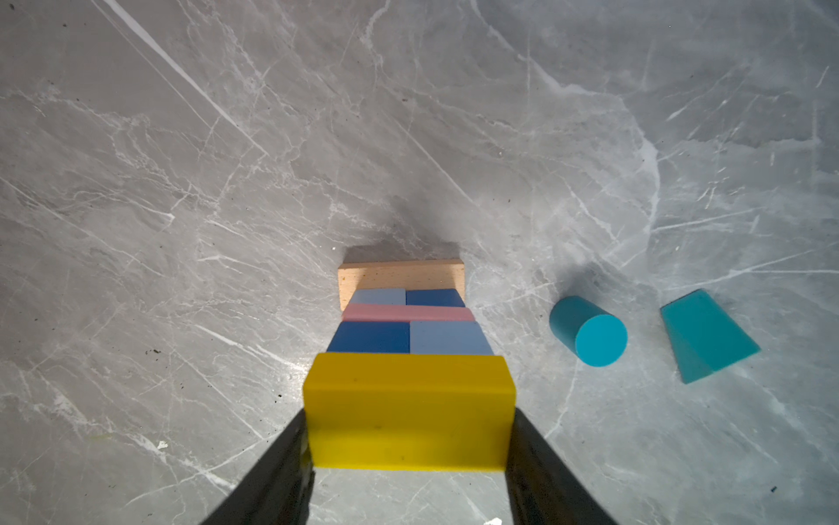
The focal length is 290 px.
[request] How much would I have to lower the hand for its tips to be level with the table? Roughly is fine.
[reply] 4 inches
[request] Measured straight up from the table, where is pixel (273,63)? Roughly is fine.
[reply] 0 inches
